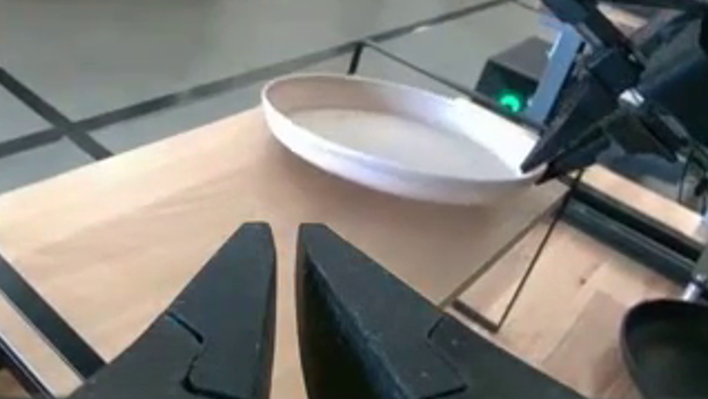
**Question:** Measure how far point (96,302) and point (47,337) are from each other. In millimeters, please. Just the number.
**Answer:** 66

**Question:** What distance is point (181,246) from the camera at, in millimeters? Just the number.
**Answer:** 373

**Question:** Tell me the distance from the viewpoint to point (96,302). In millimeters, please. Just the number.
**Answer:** 321

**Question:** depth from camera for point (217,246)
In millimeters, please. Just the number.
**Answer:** 381

